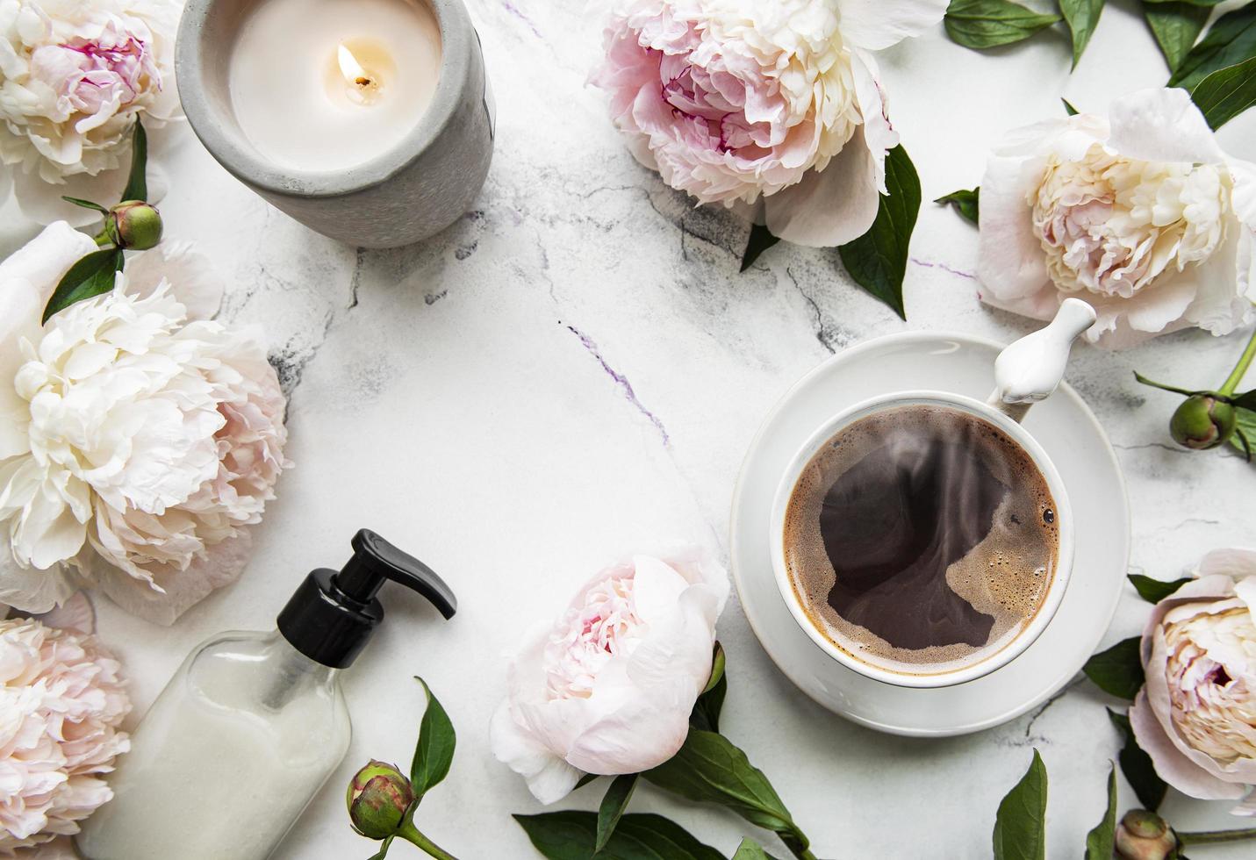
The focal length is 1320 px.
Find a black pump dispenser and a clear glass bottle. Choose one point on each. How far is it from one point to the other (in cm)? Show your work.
Black pump dispenser: pixel (355, 602), depth ≈ 50.1 cm
Clear glass bottle: pixel (224, 756), depth ≈ 51.2 cm
Gap in the image plane ≈ 8.1 cm
Depth gap = 51.2 - 50.1 = 1.1 cm
Straight-line distance = √(gap in the image plane² + depth gap²) = √(8.1² + 1.1²) = 8.2 cm
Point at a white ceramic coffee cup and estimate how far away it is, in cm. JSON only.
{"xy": [1002, 412], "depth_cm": 44.8}
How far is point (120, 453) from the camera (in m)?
0.47
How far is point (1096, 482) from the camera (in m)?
0.50
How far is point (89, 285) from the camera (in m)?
0.50
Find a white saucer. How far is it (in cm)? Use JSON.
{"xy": [1072, 467], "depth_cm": 50.3}
